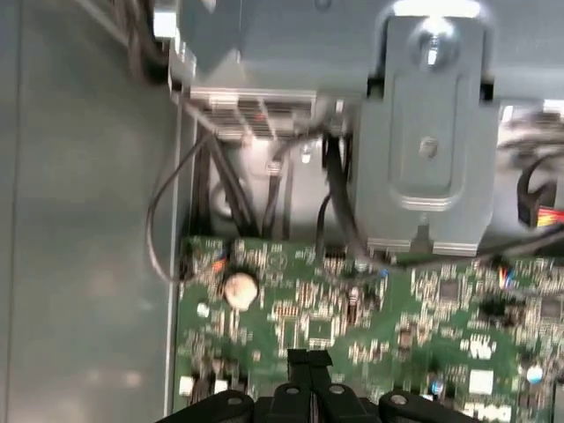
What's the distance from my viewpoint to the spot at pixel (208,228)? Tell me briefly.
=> 22.9 cm, roughly.
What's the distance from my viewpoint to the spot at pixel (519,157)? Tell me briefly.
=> 21.1 cm, roughly.
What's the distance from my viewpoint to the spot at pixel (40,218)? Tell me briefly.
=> 10.4 cm, roughly.
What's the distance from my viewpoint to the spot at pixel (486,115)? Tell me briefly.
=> 12.1 cm, roughly.
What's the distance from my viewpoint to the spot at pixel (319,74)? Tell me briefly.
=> 12.7 cm, roughly.
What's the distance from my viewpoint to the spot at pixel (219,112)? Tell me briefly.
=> 15.7 cm, roughly.
